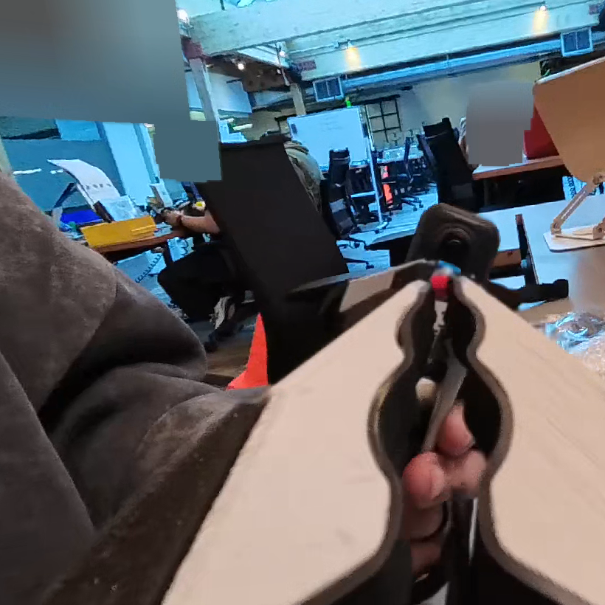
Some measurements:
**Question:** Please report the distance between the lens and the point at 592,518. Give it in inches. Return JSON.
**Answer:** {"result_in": 3}

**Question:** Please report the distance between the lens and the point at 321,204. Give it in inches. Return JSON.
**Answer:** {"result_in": 165}

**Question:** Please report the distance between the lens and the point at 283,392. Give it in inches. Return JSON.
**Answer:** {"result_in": 4}

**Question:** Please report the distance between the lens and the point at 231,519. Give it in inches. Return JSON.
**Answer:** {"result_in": 3}

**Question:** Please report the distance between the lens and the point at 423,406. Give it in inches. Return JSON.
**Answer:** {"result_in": 8}

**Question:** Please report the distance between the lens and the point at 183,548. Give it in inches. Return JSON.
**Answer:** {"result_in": 3}

